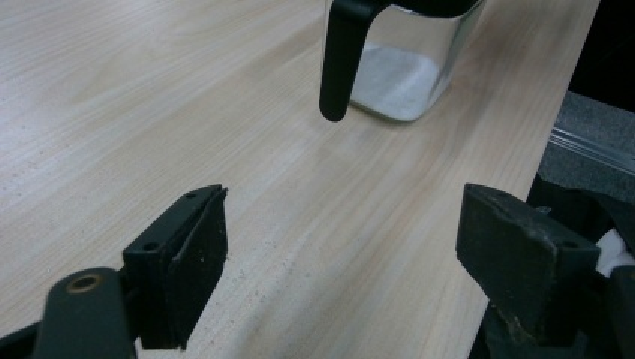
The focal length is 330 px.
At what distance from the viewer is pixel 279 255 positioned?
142 millimetres

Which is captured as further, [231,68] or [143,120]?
[231,68]

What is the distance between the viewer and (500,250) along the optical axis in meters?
0.079

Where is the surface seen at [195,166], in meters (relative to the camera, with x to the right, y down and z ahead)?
(-0.063, -0.007, 0.168)

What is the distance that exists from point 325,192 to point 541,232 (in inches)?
4.12

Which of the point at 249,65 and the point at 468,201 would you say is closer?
the point at 468,201

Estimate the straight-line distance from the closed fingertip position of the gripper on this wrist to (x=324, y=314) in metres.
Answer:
0.049

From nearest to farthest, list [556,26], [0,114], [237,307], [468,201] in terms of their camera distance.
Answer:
[468,201], [237,307], [0,114], [556,26]

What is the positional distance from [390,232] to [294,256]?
4.6 centimetres

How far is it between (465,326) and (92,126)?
0.693 ft

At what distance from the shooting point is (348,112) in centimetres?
20.0

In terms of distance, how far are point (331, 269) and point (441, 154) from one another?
0.310 feet

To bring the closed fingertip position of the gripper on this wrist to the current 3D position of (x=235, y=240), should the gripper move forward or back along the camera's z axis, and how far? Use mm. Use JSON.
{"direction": "forward", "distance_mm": 31}

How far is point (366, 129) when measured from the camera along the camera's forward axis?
0.632ft

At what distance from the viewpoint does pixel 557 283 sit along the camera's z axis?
0.064m

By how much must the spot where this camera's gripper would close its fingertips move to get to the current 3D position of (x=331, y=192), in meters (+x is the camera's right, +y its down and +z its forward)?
(-0.002, -0.001, 0.050)

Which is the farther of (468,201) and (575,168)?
(575,168)

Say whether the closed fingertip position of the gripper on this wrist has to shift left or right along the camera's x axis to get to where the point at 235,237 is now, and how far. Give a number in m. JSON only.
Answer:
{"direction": "left", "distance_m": 0.046}

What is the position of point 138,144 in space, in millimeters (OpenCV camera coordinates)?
(-97, -19, 175)

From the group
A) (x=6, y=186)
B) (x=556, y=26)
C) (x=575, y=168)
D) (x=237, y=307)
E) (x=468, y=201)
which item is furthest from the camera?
(x=575, y=168)

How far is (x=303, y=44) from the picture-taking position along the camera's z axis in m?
0.244

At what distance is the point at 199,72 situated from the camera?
216mm

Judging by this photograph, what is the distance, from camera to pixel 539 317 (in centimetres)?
6.7

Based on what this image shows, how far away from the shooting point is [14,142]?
17.0 centimetres

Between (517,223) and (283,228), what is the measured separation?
0.098 meters

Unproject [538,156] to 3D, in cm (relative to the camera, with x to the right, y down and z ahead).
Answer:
(12.9, -1.4, 18.8)

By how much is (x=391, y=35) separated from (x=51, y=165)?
18.0 cm
